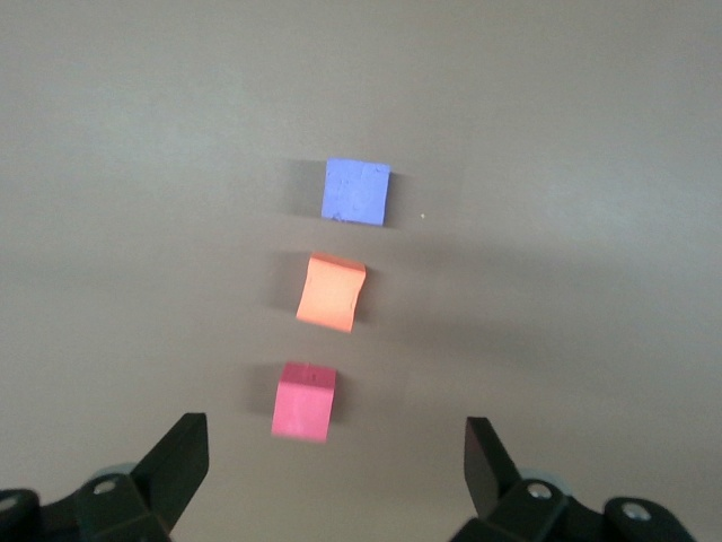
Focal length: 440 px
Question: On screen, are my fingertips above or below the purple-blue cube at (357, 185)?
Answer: The fingertips appear below the purple-blue cube at (357, 185) in the camera image.

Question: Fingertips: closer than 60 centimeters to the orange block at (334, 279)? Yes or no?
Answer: yes

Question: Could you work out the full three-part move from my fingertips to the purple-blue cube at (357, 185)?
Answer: 0.2 centimeters to the right, 12.7 centimeters up and 27.6 centimeters forward to reach the purple-blue cube at (357, 185).

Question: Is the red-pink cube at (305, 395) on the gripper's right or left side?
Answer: Easy: left.

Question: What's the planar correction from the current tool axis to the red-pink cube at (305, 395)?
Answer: The alignment correction needed for the red-pink cube at (305, 395) in the gripper's own frame is 5.3 centimeters to the left and 9.2 centimeters down.

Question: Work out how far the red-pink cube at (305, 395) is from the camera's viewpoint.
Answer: It's 46.6 centimeters away.

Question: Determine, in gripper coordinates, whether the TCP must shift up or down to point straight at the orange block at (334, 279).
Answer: In the end effector's frame, the vertical direction toward the orange block at (334, 279) is up.

